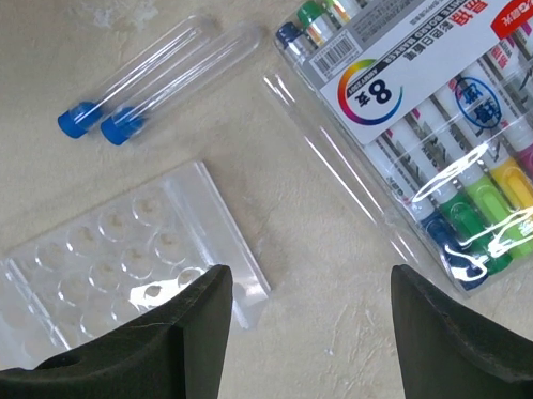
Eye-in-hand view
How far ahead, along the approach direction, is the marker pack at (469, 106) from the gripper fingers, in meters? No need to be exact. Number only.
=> 0.07
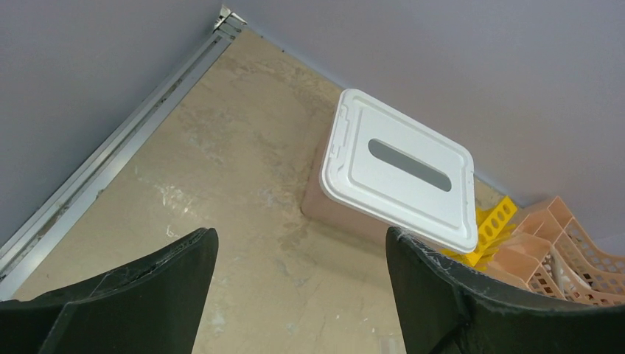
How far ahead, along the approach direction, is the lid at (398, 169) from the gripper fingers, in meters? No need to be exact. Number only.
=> 0.27
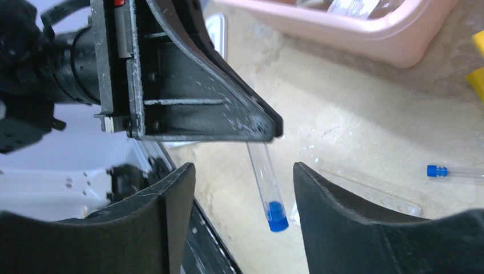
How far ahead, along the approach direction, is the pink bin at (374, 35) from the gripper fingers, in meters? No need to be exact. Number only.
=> 0.11
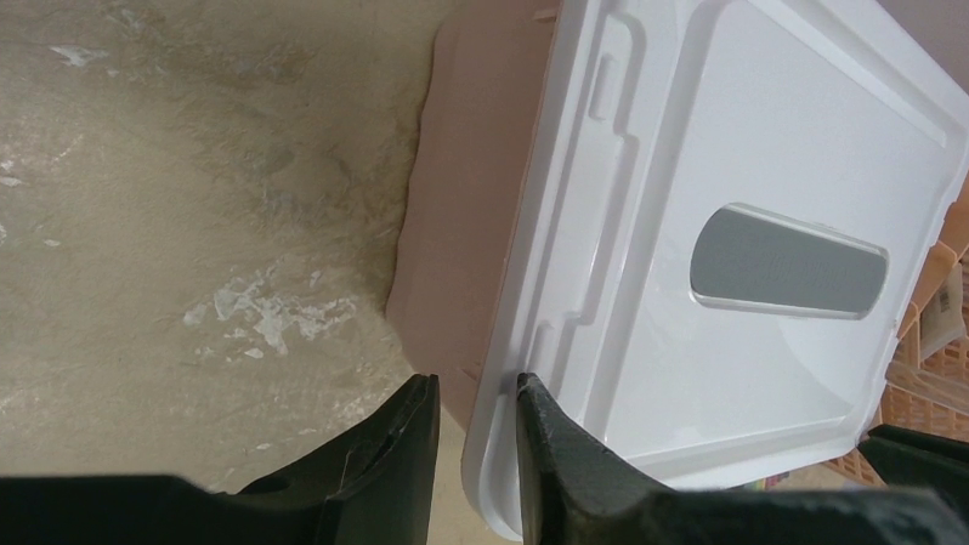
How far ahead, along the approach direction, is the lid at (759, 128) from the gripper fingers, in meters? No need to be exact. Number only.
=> 0.08
